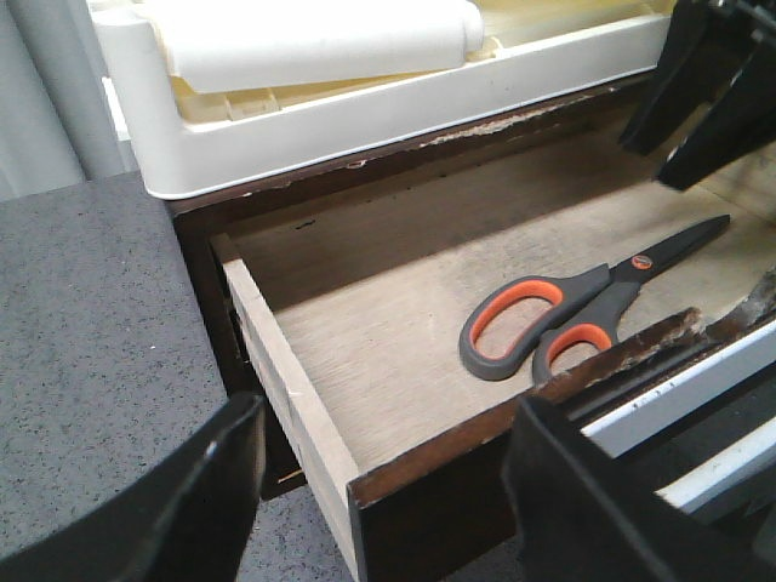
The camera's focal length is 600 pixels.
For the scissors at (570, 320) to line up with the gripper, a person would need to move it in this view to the left.
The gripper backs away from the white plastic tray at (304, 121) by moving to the right.
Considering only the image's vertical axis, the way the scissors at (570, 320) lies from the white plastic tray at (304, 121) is down.
